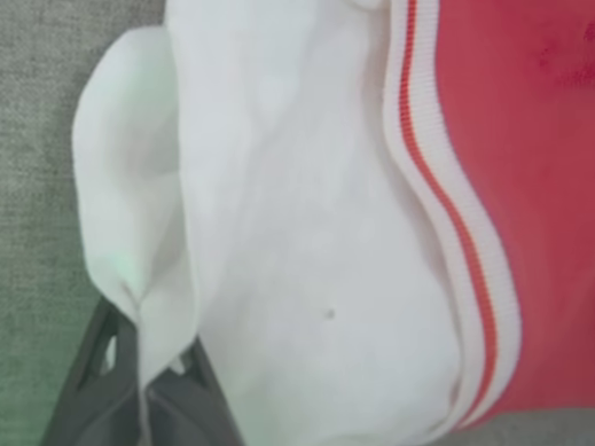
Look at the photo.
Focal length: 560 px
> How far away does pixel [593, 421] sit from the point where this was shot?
Approximately 17.3 centimeters.
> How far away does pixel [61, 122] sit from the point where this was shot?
Approximately 10.5 centimeters.
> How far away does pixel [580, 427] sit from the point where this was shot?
Approximately 17.1 centimeters.
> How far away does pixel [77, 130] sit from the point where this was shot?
Approximately 10.0 centimeters.
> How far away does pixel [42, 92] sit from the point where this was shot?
Approximately 10.3 centimeters.
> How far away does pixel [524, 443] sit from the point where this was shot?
Approximately 16.2 centimeters.
